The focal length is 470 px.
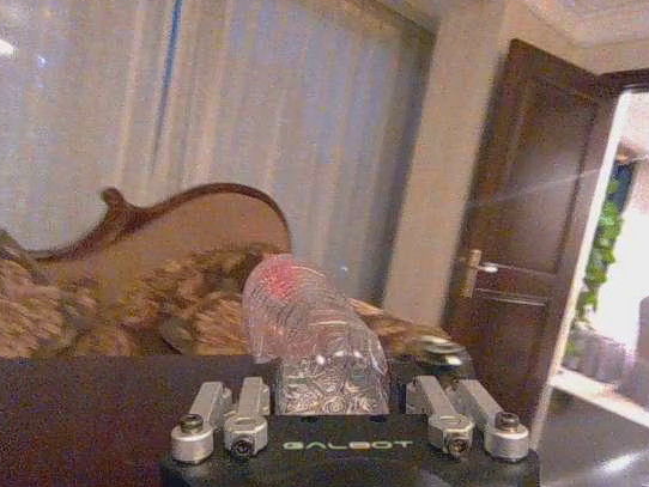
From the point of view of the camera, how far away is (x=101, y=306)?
158.6cm

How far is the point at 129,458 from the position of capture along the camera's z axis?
37.9 cm

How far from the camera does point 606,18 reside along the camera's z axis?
2.730m

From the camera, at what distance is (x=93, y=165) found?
224.2cm

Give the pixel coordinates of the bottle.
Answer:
(313, 347)

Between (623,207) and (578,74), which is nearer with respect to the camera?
(578,74)

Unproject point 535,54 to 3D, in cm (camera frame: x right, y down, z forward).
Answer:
(103.0, -92.3, 237.3)

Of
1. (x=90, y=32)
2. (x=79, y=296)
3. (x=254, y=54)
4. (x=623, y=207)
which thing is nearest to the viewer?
(x=79, y=296)

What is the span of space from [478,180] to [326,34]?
133.1 cm

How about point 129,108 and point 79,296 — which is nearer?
point 79,296

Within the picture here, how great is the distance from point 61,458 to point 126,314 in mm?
1256

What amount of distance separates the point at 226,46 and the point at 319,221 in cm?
116.8

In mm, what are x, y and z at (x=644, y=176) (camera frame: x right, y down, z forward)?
(2139, -446, 3231)

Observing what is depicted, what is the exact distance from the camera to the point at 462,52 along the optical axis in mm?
2608

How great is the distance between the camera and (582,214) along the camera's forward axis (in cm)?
266.9

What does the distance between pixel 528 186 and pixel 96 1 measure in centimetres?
226.7

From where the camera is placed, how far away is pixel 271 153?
9.244 ft

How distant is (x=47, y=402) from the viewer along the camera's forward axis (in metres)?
0.444
